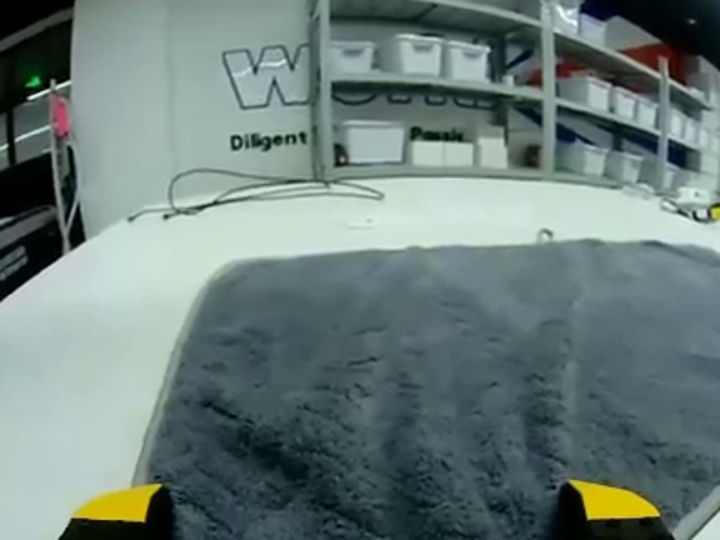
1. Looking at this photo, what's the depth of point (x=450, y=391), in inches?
6.4 in
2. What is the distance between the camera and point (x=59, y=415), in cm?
14.6 cm
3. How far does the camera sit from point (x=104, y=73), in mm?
1923 mm
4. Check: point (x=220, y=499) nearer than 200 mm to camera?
Yes
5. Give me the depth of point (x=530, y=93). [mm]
2212 mm
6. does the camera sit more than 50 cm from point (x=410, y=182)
Yes
